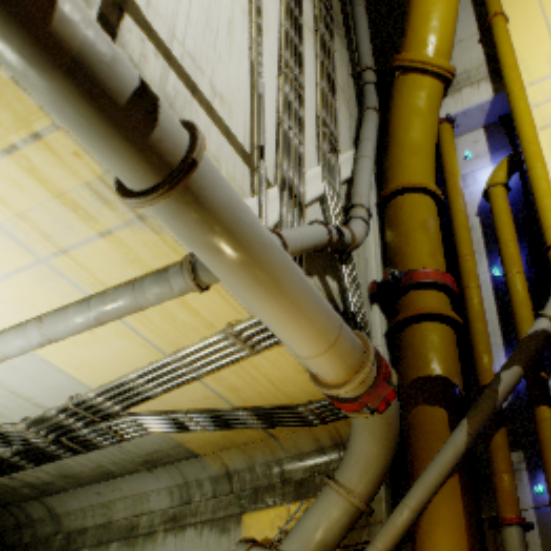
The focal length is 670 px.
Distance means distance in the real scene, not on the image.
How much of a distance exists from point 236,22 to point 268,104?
2.72 feet

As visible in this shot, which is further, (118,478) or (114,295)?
(118,478)

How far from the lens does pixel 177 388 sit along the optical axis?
278 inches

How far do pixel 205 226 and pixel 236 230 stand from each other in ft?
0.75

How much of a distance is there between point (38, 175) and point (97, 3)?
124cm

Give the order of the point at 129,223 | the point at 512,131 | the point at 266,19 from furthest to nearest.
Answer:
the point at 512,131, the point at 266,19, the point at 129,223

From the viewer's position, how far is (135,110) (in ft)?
13.0

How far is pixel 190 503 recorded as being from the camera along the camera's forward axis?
333 inches

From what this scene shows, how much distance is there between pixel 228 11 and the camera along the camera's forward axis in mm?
7303

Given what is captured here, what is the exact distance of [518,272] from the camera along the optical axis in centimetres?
800

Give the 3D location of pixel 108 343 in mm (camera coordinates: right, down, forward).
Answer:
(-1541, 691, 6470)

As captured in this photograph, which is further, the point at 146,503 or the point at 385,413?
the point at 146,503

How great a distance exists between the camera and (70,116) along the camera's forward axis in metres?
3.89

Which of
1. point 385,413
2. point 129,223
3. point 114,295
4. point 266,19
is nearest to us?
point 129,223

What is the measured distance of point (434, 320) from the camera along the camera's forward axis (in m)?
7.92

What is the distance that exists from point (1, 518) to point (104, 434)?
353 centimetres

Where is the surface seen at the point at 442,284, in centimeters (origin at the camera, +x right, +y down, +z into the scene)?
(208, 16, 820)

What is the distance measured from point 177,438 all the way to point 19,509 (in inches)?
132

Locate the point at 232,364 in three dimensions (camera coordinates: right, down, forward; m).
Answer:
(-0.41, 0.93, 6.69)

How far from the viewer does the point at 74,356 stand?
6.65 meters

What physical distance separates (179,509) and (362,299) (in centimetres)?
359

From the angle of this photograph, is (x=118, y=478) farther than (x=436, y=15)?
No

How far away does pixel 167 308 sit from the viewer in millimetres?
6031
